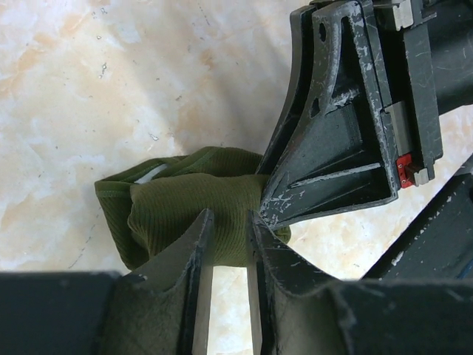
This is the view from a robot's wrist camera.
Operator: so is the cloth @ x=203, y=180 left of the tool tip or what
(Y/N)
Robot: Y
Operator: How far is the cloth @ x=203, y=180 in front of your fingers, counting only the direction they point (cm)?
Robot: about 2.7 centimeters
